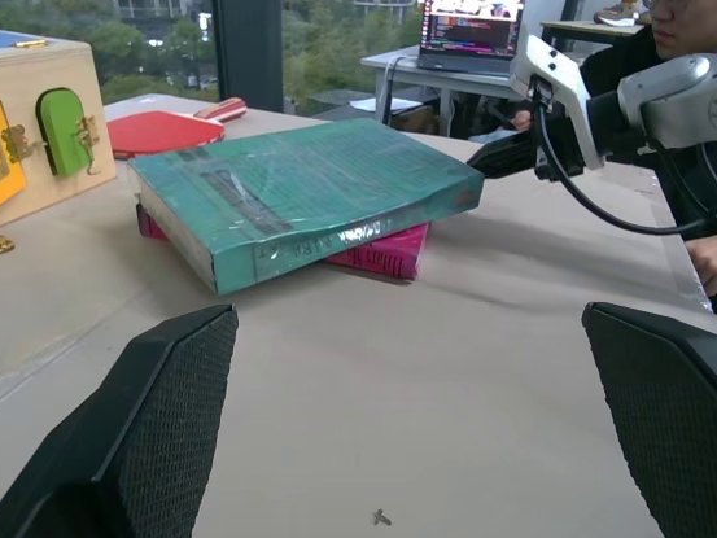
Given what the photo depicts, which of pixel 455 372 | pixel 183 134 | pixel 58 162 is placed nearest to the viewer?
pixel 455 372

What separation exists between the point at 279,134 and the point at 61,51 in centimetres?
18.4

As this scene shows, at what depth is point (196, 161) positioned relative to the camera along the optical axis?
39.8 centimetres

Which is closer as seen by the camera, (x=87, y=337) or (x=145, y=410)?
(x=145, y=410)

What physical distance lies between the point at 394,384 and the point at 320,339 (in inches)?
2.24

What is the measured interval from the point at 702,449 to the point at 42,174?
0.500 m

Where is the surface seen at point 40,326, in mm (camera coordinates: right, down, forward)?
(-190, 34, 305)

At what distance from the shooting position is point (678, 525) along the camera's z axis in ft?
0.230

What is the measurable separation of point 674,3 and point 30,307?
3.157 ft

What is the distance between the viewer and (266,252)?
1.023ft

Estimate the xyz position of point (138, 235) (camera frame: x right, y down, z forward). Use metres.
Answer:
(-0.176, -0.027, 0.413)

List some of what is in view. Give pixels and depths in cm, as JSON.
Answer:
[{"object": "laptop", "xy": [475, 20], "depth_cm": 140.7}]

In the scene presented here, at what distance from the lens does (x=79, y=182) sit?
1.565 feet

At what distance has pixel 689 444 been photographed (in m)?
0.069

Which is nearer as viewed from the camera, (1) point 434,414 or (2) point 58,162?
(1) point 434,414

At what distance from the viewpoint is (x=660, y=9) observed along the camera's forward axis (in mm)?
817

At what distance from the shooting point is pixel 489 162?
1.427 feet

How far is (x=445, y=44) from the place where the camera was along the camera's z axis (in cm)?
145.2
